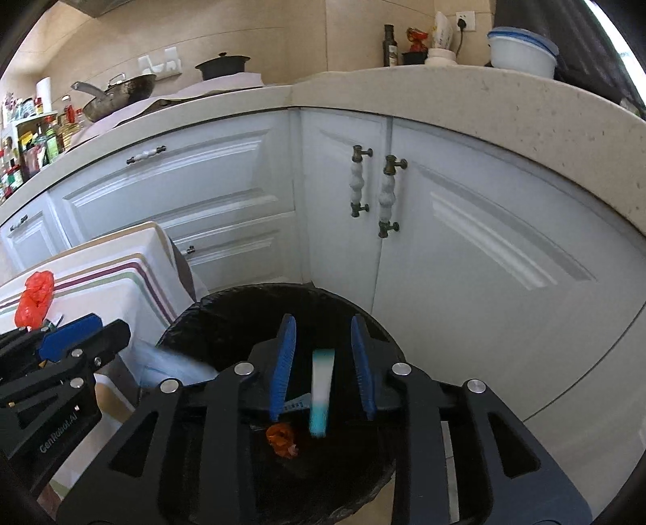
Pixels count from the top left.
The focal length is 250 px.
1. Need depth of the spot at (x=183, y=409) from the camera. Measure in centimetres. A rough figure will do. Leave out the unit.
6
2. Please report the distance between the lens and the spot at (x=333, y=214). Measure in centimetres. A rough figure will do. Leave out the unit.
55
3. What depth does the camera see the spot at (x=442, y=136) at, in centimetres? A rough figure will do. Leave out the unit.
21
4. Who is nearer to the camera, the spot at (x=473, y=194) or the spot at (x=386, y=205)?
spot at (x=473, y=194)
5. Which one is more distant from the lens: the spot at (x=328, y=167) or the spot at (x=414, y=255)?
spot at (x=328, y=167)
